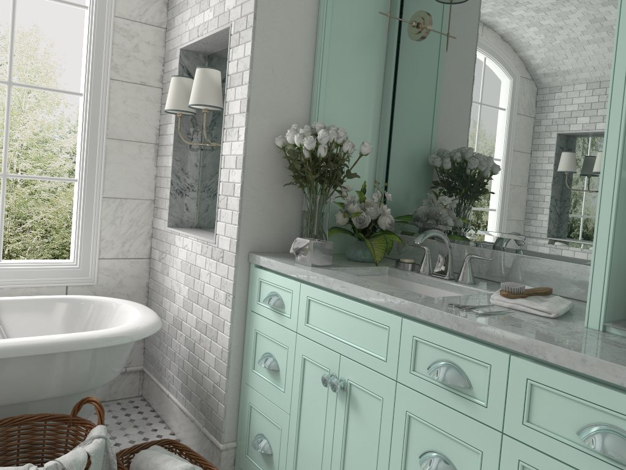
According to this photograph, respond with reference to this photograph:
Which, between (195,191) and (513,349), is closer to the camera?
(513,349)

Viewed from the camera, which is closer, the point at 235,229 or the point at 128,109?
the point at 235,229

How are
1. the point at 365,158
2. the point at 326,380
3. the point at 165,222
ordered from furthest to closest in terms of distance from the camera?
the point at 165,222 → the point at 365,158 → the point at 326,380

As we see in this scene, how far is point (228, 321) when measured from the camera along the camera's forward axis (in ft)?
8.56

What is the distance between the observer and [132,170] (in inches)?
136

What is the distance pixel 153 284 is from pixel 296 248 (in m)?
1.53

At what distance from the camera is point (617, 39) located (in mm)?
1513

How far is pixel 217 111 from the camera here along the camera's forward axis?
293 centimetres

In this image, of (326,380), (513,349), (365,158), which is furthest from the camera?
(365,158)

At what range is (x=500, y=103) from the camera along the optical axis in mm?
2334

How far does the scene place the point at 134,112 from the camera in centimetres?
344

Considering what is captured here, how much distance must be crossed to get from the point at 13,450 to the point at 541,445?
6.40ft

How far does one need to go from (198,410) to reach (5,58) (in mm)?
6593

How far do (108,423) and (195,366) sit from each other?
763mm

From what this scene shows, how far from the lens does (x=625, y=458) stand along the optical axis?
115 cm

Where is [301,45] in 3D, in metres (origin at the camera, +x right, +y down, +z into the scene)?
(-0.06, -0.83, 2.69)

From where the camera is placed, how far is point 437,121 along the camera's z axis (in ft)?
8.61

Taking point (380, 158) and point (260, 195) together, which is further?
point (380, 158)

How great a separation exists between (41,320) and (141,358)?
83 centimetres

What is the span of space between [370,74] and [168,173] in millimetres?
1387

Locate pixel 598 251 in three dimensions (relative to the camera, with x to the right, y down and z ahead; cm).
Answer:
(81, 11, 153)

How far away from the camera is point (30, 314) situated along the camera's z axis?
115 inches

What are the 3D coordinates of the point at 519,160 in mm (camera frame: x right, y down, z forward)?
(855, -213, 2245)
